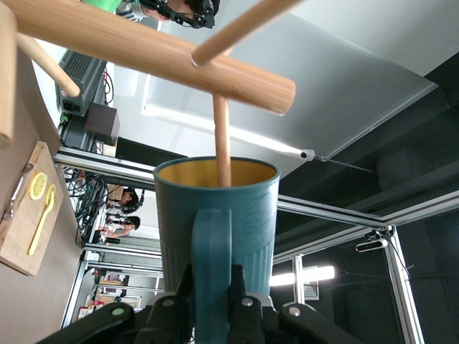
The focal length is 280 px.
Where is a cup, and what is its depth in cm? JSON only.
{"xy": [214, 227], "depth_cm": 12.9}
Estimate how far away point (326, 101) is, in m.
3.041
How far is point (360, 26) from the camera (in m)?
2.171
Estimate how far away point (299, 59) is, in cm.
253.6
